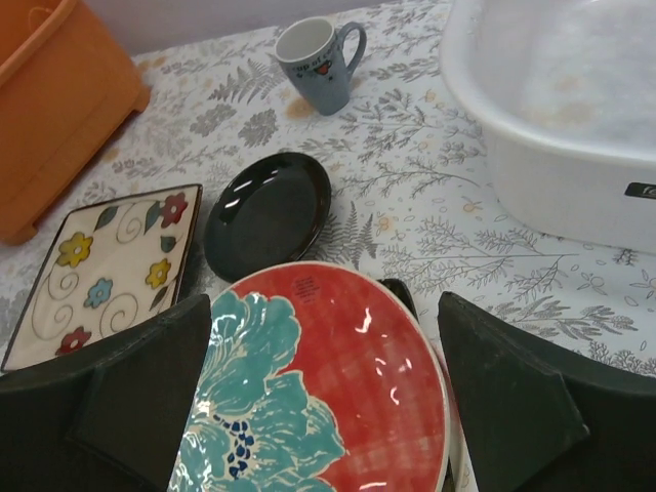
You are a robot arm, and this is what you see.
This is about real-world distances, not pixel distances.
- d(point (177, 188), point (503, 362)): 44 cm.
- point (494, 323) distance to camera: 11 cm.
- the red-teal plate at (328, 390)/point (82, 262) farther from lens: Point (82, 262).
